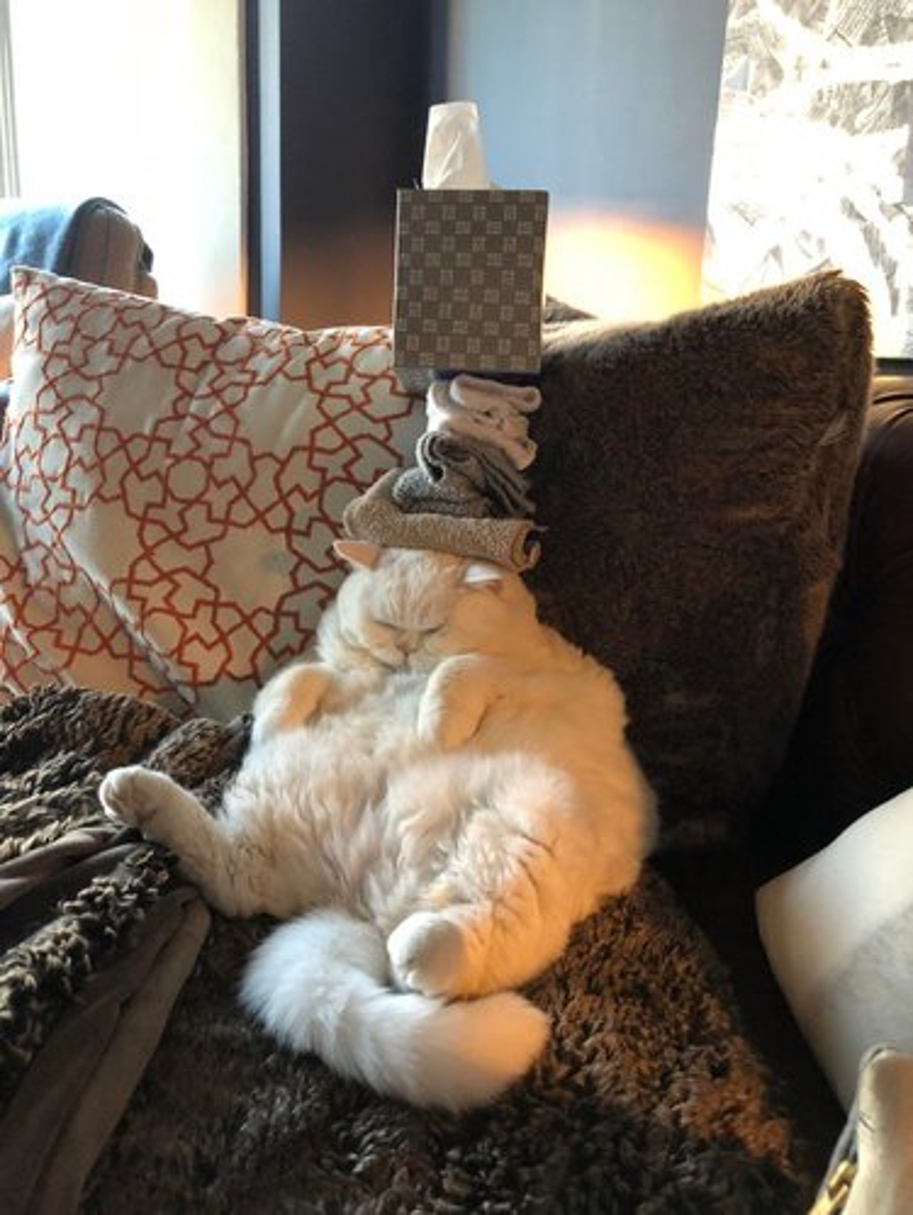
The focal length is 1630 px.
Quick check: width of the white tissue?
0.05 meters
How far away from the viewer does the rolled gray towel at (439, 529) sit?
1.20 meters
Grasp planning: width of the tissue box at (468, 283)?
0.11 meters
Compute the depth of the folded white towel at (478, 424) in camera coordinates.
1.23 meters
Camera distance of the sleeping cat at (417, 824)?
1.10 meters
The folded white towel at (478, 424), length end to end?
0.09 meters
